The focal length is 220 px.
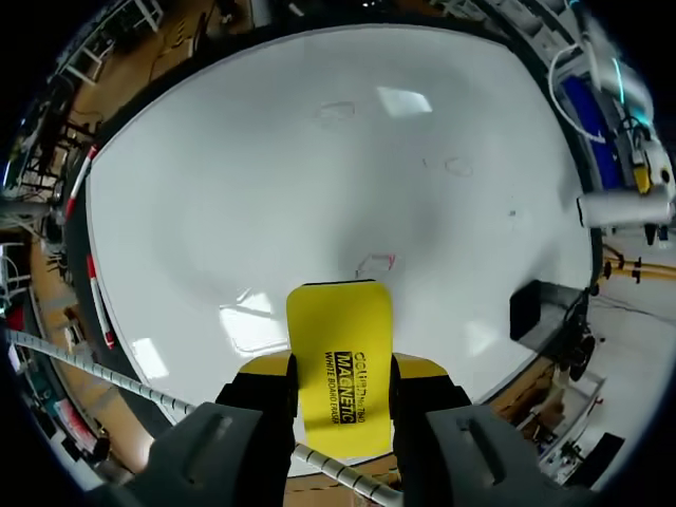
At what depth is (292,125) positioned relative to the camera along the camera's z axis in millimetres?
190

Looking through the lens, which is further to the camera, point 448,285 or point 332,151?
point 448,285

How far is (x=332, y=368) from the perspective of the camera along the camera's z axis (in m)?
0.089

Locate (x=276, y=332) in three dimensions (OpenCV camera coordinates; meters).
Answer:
(-0.065, 0.071, 0.201)

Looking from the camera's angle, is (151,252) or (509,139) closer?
(151,252)

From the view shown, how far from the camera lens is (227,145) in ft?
0.602

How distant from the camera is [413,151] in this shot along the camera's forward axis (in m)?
0.205

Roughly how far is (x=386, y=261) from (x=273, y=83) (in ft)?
0.760

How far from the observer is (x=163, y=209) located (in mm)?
178

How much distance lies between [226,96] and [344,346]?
0.898ft

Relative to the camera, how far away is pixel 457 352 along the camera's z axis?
22.6cm

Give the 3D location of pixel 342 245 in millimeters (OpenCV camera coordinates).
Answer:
(-1, -12, 203)

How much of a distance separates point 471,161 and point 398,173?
0.102m

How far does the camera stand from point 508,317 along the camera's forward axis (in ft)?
0.764

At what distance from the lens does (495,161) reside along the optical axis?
21.7 centimetres

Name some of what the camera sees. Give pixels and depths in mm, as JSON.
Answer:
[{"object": "yellow eraser", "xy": [340, 364], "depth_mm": 89}]

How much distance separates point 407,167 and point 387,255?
9.2cm
